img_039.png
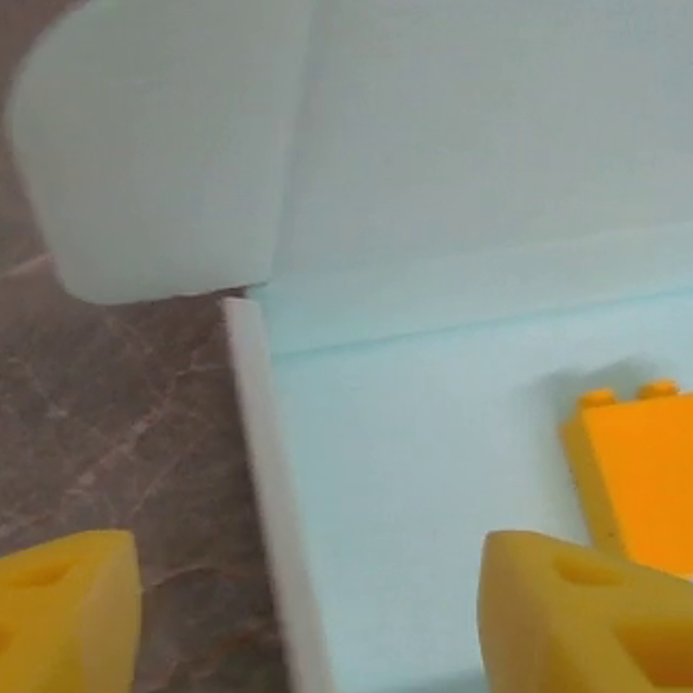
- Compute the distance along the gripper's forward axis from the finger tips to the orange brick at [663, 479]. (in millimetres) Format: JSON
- {"answer_mm": 81}
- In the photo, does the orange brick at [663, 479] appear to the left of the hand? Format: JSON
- {"answer": false}
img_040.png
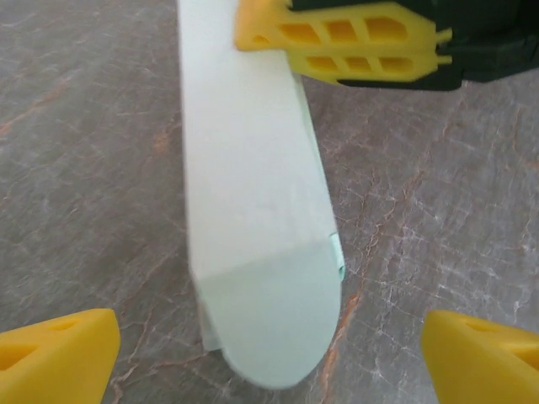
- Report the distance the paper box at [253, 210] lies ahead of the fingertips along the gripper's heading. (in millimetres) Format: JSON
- {"answer_mm": 8}
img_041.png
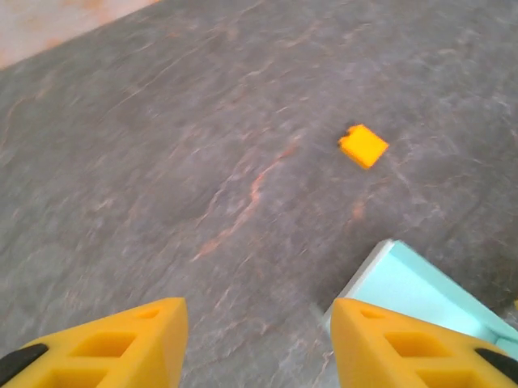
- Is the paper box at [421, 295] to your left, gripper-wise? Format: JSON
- {"answer": false}
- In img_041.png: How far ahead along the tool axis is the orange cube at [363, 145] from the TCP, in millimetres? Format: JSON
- {"answer_mm": 261}
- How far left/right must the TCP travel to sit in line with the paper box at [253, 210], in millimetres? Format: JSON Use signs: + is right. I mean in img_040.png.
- {"right_mm": -5}
